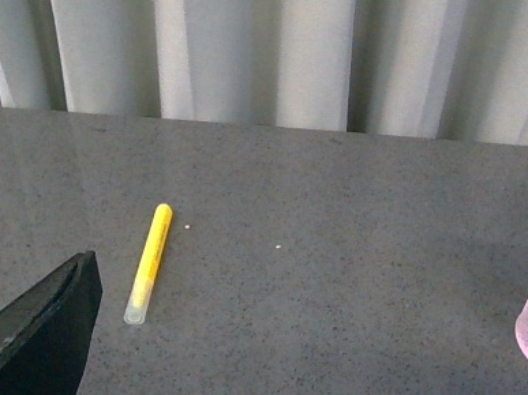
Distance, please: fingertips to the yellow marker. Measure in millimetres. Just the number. 342
